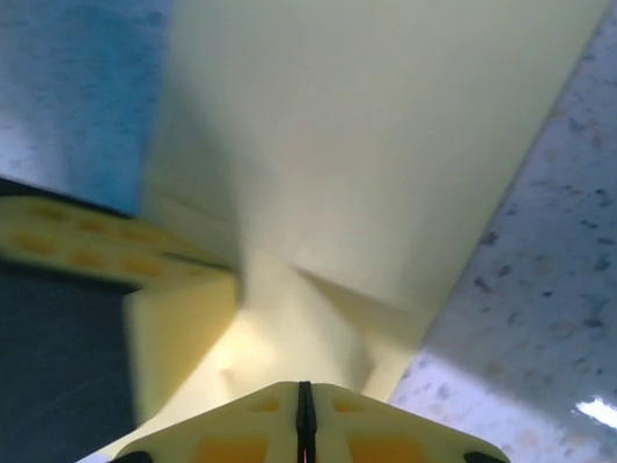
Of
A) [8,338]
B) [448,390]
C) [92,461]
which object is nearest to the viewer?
[8,338]

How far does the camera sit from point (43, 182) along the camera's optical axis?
0.170 meters

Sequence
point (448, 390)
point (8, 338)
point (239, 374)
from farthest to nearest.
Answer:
point (239, 374)
point (448, 390)
point (8, 338)

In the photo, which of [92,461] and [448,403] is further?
[92,461]

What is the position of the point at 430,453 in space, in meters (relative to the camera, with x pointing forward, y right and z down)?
(0.062, 0.017, 0.031)

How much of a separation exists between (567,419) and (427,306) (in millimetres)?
36

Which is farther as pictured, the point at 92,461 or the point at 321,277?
the point at 92,461

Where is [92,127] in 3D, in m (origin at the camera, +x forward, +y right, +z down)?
(0.148, -0.072, -0.034)

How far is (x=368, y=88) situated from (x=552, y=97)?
0.118 ft

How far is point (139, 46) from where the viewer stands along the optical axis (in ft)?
0.425

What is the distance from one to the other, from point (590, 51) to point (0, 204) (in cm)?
12.8

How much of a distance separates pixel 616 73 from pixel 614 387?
0.058 meters

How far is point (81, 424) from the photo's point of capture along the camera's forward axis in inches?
3.78

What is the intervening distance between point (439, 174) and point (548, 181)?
0.067ft

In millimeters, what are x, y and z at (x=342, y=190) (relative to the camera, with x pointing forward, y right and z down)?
(108, 8, -10)

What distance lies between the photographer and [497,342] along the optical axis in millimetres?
97

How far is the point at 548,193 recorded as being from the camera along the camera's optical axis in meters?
0.086

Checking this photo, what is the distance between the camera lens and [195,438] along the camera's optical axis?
66 mm

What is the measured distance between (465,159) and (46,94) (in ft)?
0.471

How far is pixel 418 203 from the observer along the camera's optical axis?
0.325ft

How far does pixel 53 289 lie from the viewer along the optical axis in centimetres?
8.4

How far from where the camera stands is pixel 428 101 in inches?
3.66
